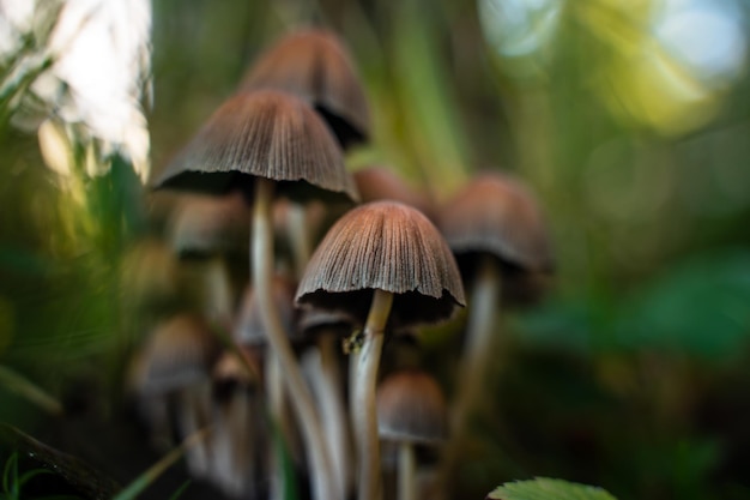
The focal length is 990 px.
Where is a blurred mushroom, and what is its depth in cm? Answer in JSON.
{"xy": [484, 264], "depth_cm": 23.7}
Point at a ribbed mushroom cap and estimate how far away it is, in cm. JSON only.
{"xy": [262, 150], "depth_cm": 18.6}
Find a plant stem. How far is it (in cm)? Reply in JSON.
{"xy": [472, 363], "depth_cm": 23.5}
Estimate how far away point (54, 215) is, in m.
0.216
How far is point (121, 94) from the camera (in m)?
0.225
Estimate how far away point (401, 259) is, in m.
0.174
